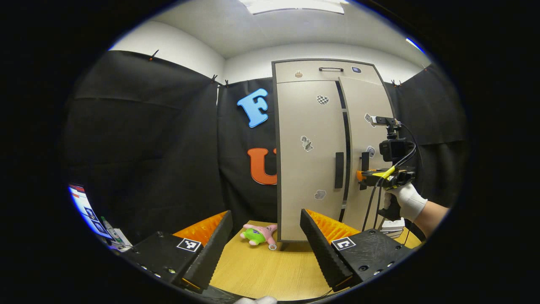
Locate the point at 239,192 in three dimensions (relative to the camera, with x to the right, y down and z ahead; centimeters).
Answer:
(-25.2, 37.2, 107.4)

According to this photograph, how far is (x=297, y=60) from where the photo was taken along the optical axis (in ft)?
1.66

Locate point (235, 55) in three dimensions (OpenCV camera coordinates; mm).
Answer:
(-500, -1647, 1451)

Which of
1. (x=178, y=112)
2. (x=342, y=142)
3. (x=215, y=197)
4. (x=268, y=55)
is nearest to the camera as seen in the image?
(x=342, y=142)

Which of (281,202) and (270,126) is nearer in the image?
(281,202)

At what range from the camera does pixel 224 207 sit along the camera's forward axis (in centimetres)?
102.7

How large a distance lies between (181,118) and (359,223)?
1.23 meters

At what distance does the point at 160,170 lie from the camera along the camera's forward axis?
0.60 meters

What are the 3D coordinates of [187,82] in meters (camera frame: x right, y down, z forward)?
(-0.616, -0.616, 0.746)

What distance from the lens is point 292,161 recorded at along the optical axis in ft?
1.74

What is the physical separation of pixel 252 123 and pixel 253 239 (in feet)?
3.05

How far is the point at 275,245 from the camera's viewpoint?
1.897 feet

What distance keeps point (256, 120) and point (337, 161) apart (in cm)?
76.3

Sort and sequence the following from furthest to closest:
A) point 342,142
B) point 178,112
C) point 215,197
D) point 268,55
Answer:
1. point 268,55
2. point 215,197
3. point 178,112
4. point 342,142

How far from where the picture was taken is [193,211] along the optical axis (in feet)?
2.48

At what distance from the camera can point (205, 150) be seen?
92.3cm

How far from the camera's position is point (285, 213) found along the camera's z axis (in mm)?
545

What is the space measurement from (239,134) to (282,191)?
699mm

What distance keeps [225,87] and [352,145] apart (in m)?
1.20

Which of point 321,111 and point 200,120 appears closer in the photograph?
point 321,111

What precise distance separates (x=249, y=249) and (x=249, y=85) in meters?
1.39

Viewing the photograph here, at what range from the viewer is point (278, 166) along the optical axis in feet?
1.77

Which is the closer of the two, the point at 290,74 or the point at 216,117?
the point at 290,74
